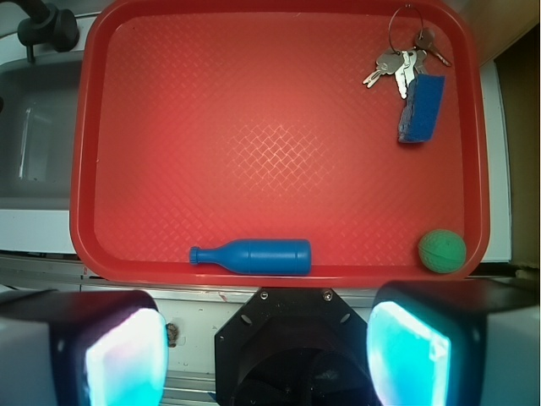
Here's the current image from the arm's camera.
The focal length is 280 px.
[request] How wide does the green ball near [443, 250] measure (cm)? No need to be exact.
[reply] Approx. 5 centimetres.
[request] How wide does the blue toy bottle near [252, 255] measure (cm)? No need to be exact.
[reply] Approx. 3 centimetres.
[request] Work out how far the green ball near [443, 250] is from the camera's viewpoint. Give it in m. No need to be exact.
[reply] Approx. 0.26 metres.
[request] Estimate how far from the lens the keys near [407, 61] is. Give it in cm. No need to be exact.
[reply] Approx. 28 centimetres.
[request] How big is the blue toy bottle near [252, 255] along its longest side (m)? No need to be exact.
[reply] Approx. 0.12 metres.
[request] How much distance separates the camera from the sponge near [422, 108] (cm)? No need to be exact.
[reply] Approx. 26 centimetres.
